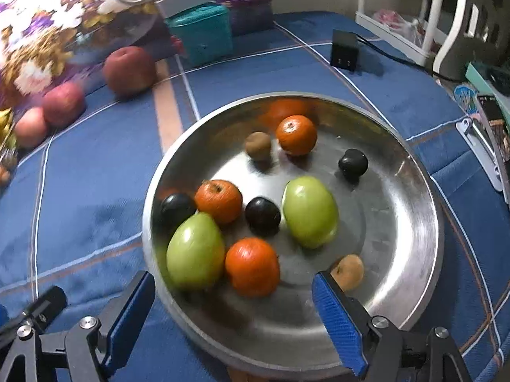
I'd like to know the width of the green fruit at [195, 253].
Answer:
3.9 centimetres
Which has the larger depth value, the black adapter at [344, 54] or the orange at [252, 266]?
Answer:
the black adapter
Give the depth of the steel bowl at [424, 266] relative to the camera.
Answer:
13.0 centimetres
